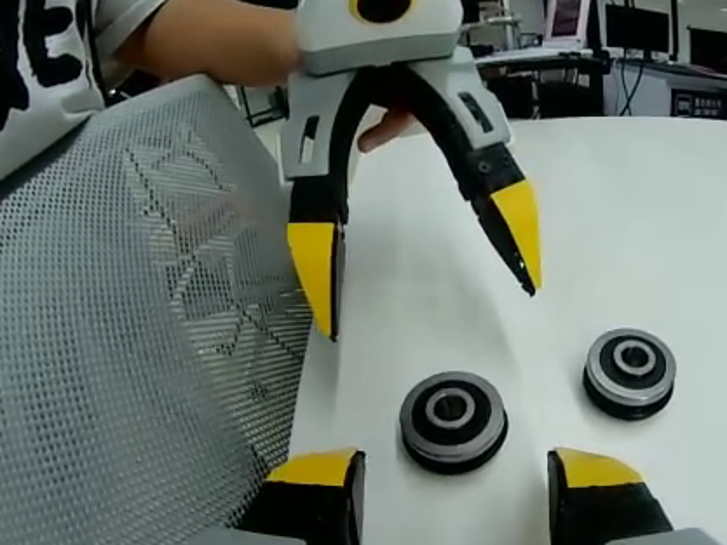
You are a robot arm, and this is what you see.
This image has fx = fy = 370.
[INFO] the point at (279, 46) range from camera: 9 in
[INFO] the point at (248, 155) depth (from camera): 11 in
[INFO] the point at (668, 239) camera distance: 8 in
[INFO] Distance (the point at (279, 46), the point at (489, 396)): 10 in
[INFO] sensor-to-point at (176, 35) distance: 10 in
